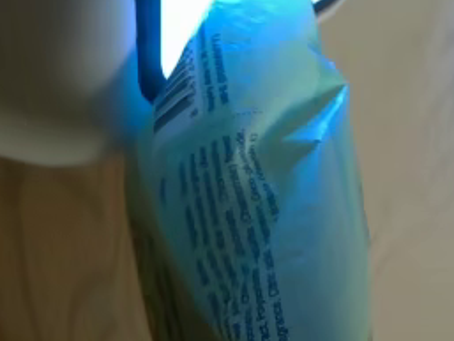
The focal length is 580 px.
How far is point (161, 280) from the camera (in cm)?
9.0
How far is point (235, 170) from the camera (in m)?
0.09
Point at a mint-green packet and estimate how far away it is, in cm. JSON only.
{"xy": [242, 188], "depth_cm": 8.4}
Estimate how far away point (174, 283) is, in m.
0.09
